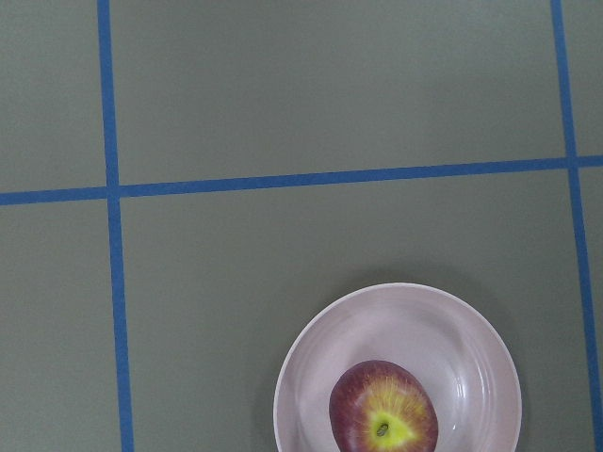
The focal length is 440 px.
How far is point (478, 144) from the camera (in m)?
0.390
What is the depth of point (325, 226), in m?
0.379
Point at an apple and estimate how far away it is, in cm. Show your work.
Position in the image: (382, 411)
Edges: (329, 405), (431, 405)
Apparent span = 431 - 329 = 102 px
Real span ≈ 7.3 cm
Depth = focal length × real span / apparent span = 440 × 7.3 / 102 = 31.5 cm
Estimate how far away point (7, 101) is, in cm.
36.8
